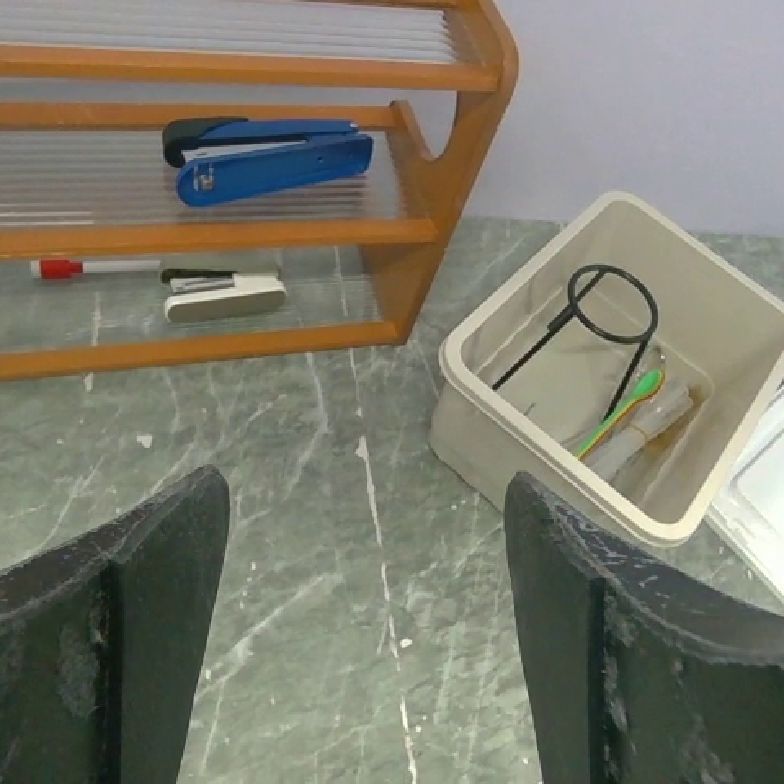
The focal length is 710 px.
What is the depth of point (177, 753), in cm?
11.4
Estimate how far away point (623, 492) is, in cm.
62.0
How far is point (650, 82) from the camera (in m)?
0.674
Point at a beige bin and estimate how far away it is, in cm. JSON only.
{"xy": [730, 335], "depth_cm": 65.2}
